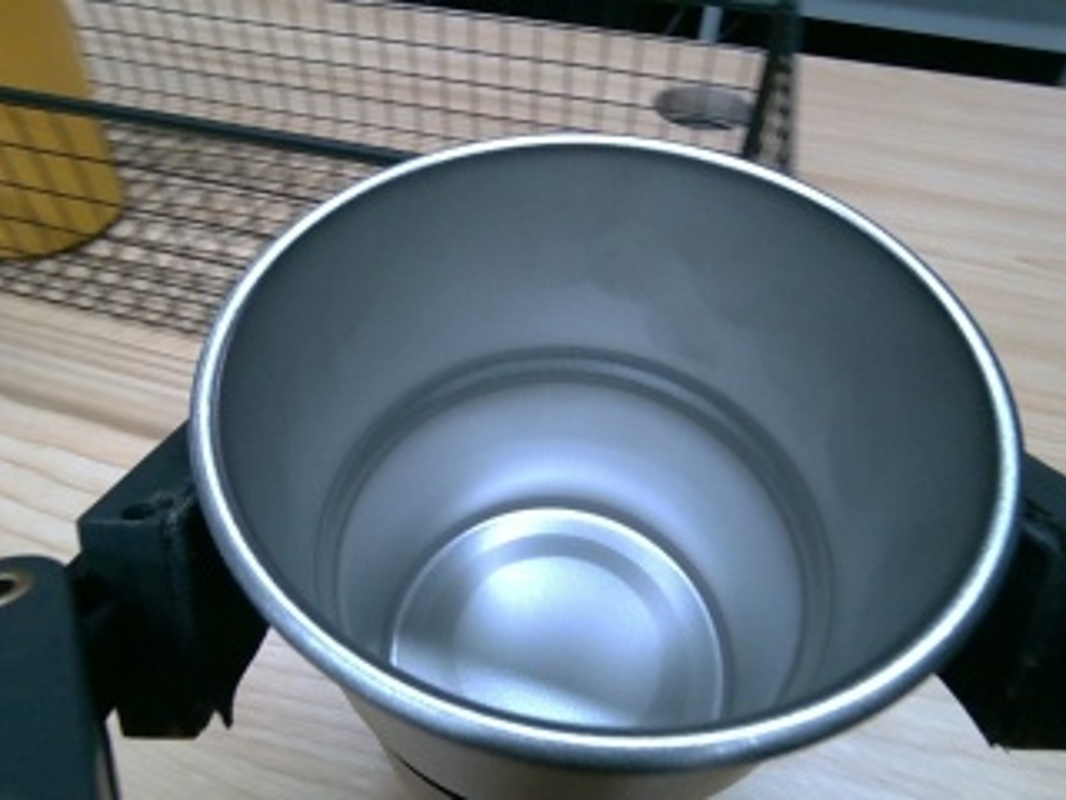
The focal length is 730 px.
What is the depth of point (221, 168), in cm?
30.6
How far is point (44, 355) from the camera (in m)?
0.229
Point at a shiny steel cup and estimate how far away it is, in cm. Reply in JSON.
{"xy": [604, 485], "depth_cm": 11.8}
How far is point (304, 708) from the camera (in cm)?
15.5
